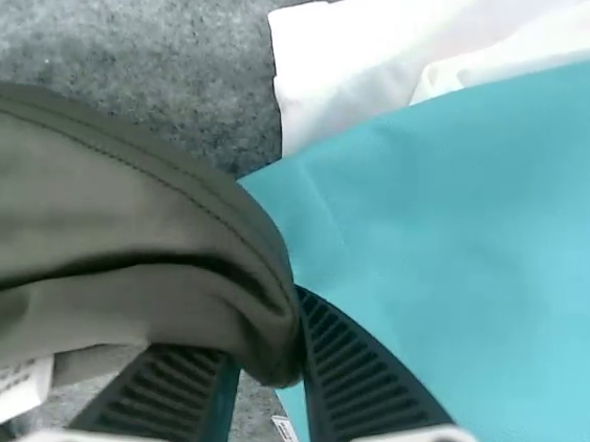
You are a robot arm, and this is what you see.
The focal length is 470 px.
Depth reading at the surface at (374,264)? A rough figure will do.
about 6 inches

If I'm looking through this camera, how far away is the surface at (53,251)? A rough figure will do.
about 5 inches

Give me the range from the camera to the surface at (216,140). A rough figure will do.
about 6 inches

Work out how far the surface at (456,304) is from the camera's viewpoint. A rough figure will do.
about 6 inches

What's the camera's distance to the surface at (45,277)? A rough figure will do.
about 5 inches

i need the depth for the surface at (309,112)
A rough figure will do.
about 6 inches

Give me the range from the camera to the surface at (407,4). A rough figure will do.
about 6 inches

